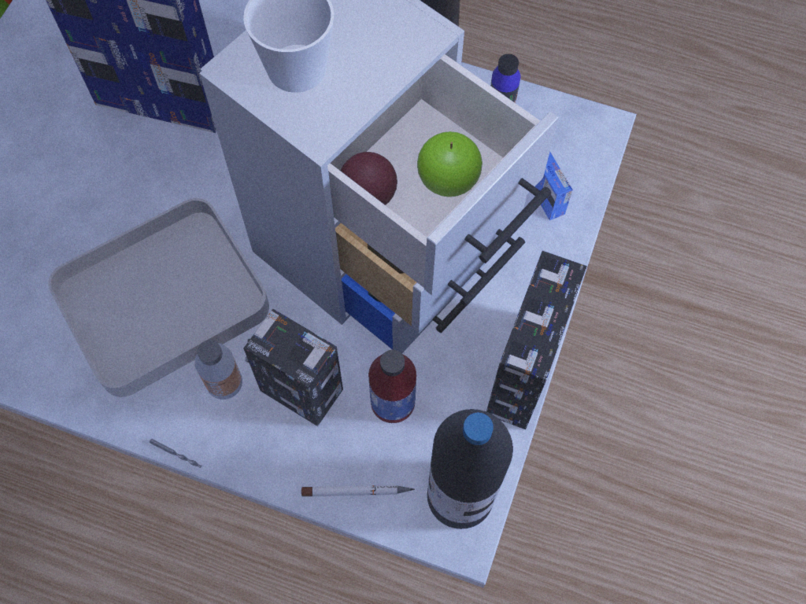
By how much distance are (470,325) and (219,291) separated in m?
0.361

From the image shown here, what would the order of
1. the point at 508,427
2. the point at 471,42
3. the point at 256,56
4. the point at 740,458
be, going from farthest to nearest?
the point at 471,42 → the point at 740,458 → the point at 508,427 → the point at 256,56

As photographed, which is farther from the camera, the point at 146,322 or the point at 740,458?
the point at 740,458

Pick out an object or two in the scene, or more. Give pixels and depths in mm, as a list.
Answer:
- bottle (467, 467): 1037 mm
- marker (353, 490): 1275 mm

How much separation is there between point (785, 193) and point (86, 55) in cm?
152.0

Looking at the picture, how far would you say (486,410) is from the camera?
1.310 m

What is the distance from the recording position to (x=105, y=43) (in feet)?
4.490

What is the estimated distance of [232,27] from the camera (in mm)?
1595

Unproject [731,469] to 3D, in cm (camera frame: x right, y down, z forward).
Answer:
(64.5, 33.0, 192.5)

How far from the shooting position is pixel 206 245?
1.429 meters

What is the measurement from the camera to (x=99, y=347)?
4.474 feet

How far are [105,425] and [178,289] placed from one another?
0.713ft

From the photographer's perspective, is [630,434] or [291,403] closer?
[291,403]

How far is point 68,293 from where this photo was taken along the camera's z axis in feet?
4.582

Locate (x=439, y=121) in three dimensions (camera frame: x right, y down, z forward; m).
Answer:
(0.044, -0.218, 1.182)

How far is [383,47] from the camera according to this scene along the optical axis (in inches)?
41.76

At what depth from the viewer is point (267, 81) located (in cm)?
104.2

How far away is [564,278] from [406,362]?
0.221 m
